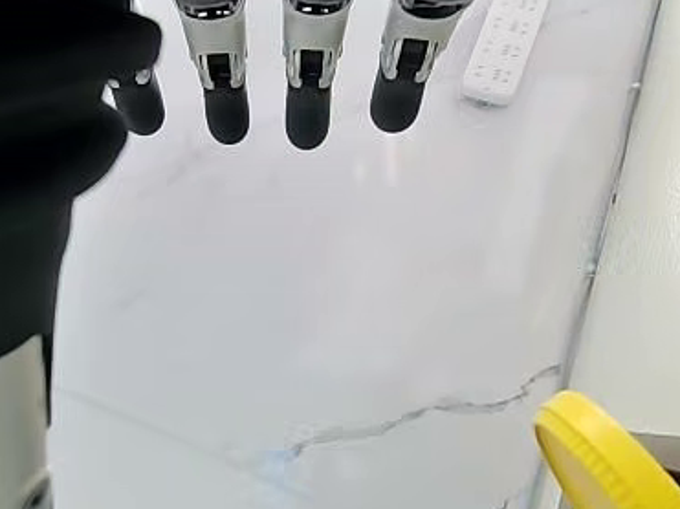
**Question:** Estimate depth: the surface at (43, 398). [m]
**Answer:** It's about 0.077 m away.

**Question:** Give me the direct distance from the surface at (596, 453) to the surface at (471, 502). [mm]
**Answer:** Roughly 551 mm.

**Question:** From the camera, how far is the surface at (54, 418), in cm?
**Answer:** Depth: 75.3 cm.

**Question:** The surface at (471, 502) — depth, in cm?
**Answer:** Close to 68.9 cm.

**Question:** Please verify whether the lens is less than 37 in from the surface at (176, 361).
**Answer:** yes

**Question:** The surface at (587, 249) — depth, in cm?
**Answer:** Approximately 72.9 cm.

